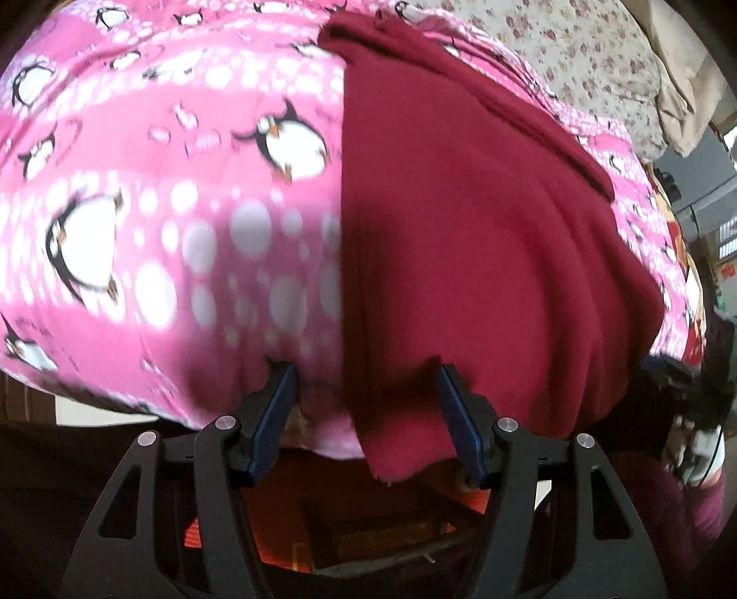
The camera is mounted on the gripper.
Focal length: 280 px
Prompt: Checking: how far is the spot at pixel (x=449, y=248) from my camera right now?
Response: roughly 13.2cm

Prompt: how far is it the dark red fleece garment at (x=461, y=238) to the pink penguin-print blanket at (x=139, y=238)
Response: roughly 15.0cm

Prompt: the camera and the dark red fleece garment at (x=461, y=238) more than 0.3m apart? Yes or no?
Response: no

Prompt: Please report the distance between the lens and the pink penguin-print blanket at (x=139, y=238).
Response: roughly 8.9cm

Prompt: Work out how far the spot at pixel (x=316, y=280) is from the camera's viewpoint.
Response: roughly 11.8cm

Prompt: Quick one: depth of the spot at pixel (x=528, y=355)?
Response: roughly 14.3cm

